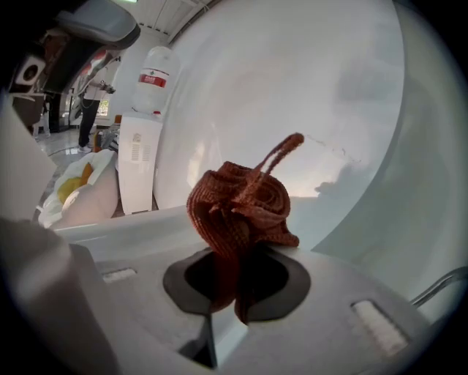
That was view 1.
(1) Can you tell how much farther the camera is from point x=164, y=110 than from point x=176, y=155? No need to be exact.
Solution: My estimate is 102 mm.
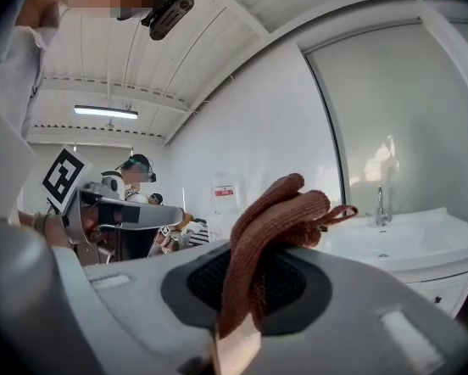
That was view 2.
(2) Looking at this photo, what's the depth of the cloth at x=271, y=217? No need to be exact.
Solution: About 85 mm.
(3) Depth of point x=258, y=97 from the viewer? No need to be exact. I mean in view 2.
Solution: 1297 mm from the camera.
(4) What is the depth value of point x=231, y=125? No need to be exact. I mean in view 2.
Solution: Around 1658 mm.
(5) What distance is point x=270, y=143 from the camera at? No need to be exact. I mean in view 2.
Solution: 1213 mm from the camera.
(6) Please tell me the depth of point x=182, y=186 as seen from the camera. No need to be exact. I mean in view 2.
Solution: 2990 mm.
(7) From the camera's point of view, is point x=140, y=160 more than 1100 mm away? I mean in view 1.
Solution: Nope.
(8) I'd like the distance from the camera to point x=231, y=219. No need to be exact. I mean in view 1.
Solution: Somewhere near 80 mm.
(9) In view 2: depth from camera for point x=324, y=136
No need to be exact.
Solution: It's 827 mm away.
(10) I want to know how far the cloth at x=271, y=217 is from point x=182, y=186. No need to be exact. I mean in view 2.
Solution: 3166 mm or so.
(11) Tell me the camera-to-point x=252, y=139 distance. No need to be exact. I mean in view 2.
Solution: Close to 1383 mm.
